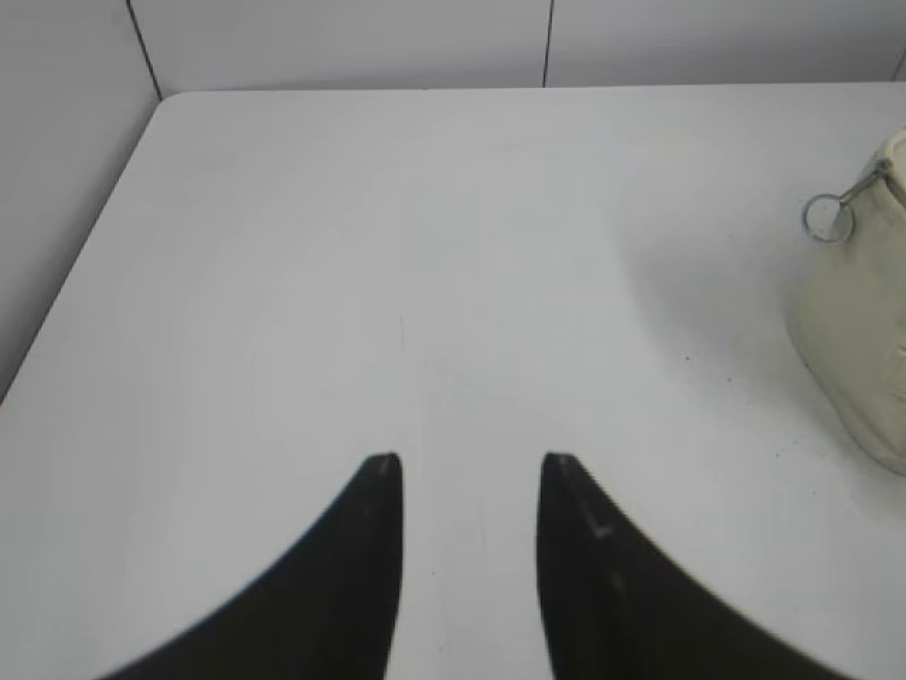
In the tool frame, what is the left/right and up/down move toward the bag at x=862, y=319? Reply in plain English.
To line the gripper up with the bag at x=862, y=319 in its own frame, it should move 8.7 inches right and 2.6 inches down.
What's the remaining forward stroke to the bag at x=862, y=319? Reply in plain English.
Roughly 10.2 inches.
